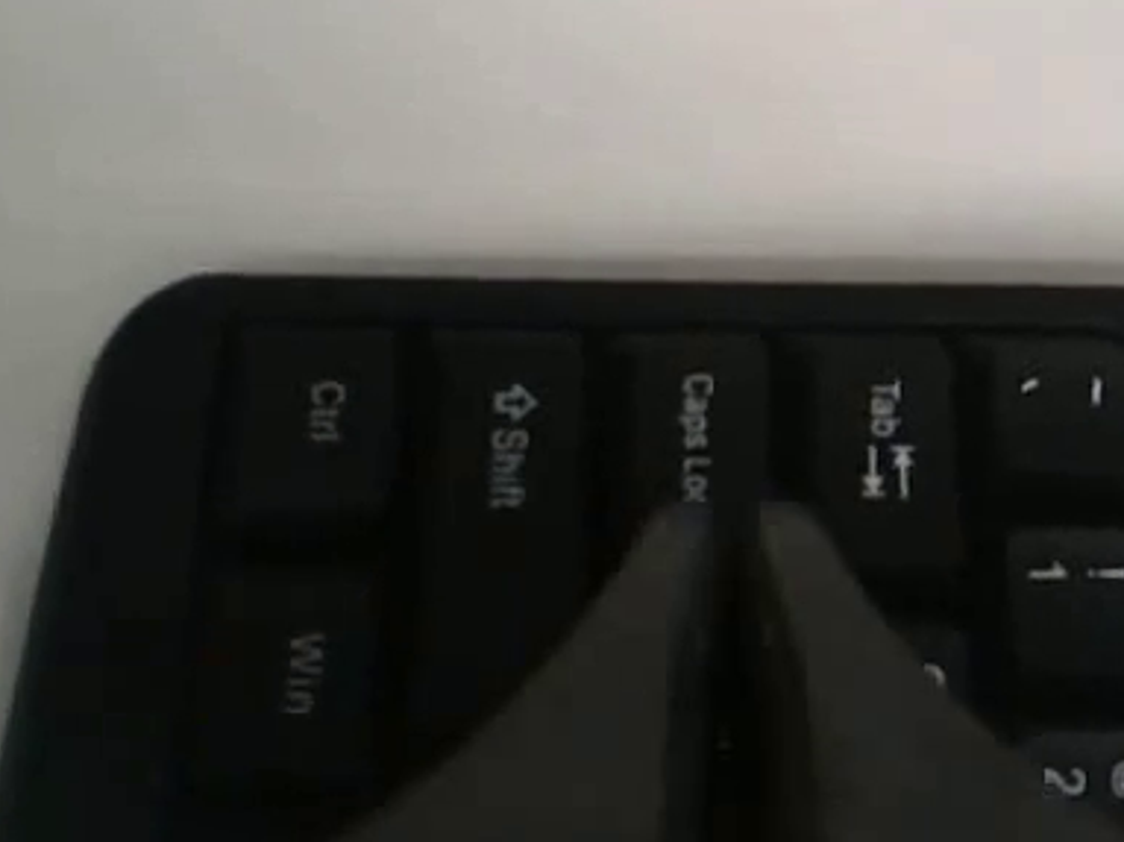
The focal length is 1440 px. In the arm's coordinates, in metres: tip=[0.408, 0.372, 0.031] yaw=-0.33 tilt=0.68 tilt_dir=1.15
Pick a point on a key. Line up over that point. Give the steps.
Key: pixel (509, 558)
Spot straight below the gripper: (691, 698)
Gap right in the picture ≈ -0.020 m
Gap up in the picture ≈ 0.011 m
Picture right, in the arm's axes = (cos(yaw), sin(yaw)) = (cos(-0.33), sin(-0.33)) = (0.946, -0.324)
Picture up, in the arm's axes = (-sin(yaw), cos(yaw)) = (0.324, 0.946)
Move = gap right * picture right + gap up * picture up = -0.020 * (0.946, -0.324) + 0.011 * (0.324, 0.946) = (-0.015, 0.017) m
Target = tip + move = (0.408, 0.372) + (-0.015, 0.017) = (0.393, 0.389) m
Distance to move = sqrt((-0.015)^2 + 0.017^2) = 0.023 m
Lined up to begin with (within 0.02 m)? 0.023 >= 0.02, so no
